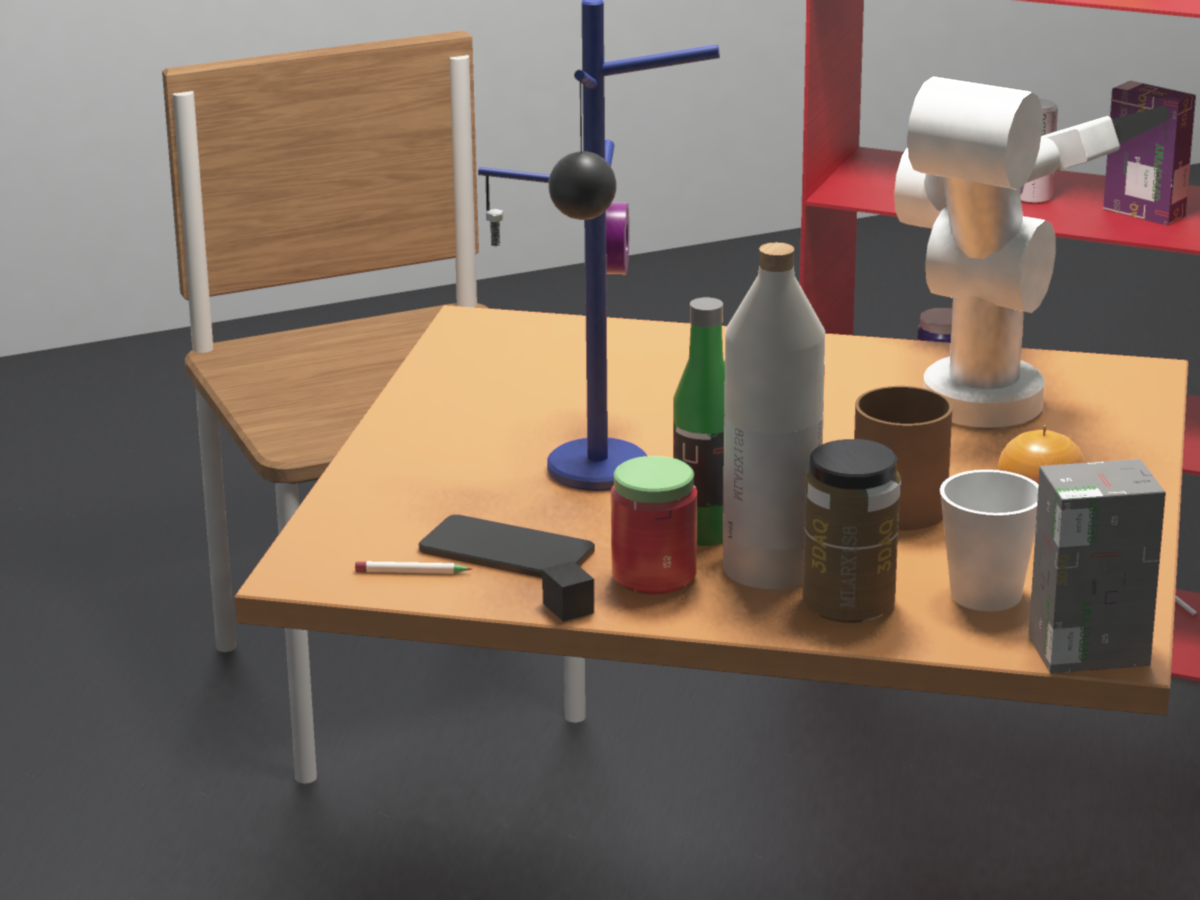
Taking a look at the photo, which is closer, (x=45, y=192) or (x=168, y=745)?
(x=168, y=745)

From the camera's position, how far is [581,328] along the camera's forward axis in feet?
9.829

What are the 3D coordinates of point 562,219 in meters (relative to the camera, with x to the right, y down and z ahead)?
(-0.071, -0.439, 5.139)

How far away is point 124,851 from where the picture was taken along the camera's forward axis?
3.367 m

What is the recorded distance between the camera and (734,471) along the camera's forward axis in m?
2.406

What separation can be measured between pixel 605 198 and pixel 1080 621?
0.560 meters

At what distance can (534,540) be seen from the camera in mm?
2510

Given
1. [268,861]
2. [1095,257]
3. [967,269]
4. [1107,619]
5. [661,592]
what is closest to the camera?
[1107,619]

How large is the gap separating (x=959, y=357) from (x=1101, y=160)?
2.954 meters

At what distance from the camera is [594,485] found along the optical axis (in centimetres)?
261.7

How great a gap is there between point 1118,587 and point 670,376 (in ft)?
2.403

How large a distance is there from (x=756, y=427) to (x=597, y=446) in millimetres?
306

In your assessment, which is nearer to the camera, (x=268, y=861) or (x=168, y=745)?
(x=268, y=861)

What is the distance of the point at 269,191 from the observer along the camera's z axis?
3590mm

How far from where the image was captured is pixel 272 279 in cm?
364.1

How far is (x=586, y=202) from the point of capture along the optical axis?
240.0cm

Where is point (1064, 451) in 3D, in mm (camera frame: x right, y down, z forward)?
(435, 1, 2528)

